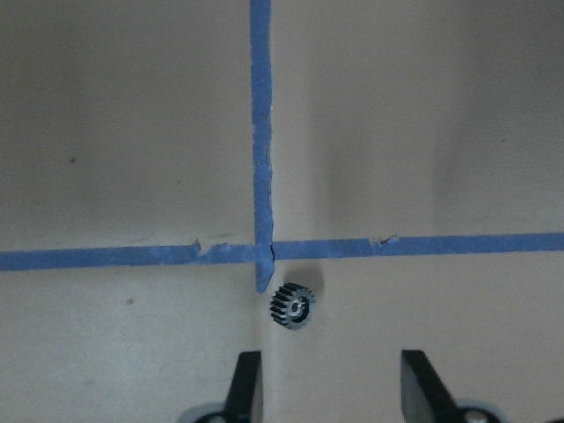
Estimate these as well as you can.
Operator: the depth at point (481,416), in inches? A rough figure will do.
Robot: ~4 in
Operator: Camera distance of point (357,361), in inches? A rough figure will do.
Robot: ~10 in
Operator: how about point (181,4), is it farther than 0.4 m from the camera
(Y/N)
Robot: N
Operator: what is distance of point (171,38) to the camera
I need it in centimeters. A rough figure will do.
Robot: ~22 cm
